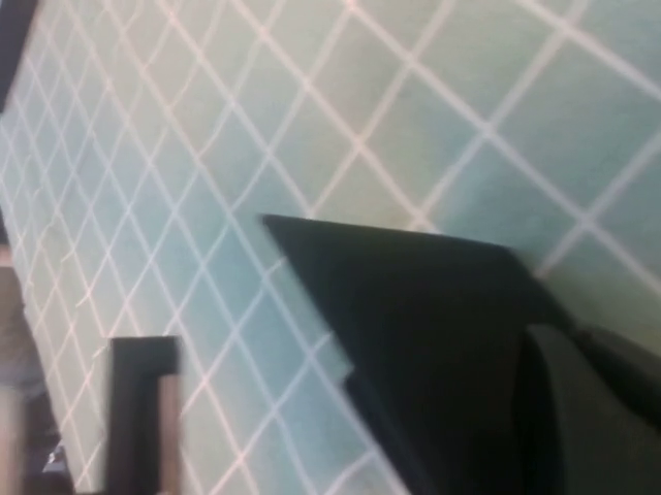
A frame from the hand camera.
| larger camera distance pixel (627, 118) or pixel (401, 18) | Pixel (401, 18). |
| pixel (233, 320) depth value | 34 cm. |
| deeper object, pixel (555, 54) vs pixel (40, 84) | Pixel (40, 84). |
| pixel (308, 38) depth value | 32 cm. |
| depth to pixel (631, 391) | 9 cm. |
